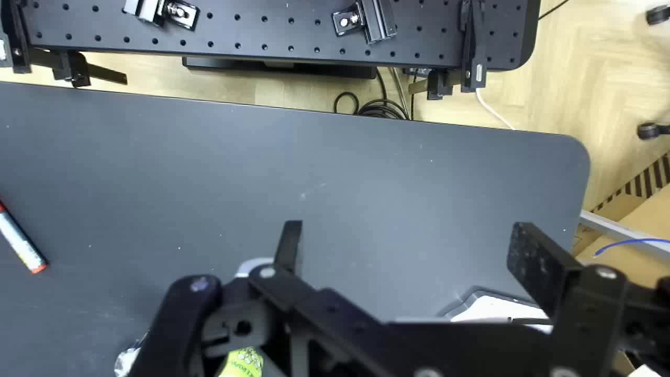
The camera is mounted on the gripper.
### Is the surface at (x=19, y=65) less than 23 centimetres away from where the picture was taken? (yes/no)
no

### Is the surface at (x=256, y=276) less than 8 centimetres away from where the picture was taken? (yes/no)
no

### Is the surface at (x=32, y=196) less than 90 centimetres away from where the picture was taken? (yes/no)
yes

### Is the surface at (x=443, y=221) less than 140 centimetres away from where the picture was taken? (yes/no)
yes

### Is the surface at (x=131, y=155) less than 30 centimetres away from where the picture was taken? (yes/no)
no

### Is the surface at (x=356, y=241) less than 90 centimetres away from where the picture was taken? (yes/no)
yes

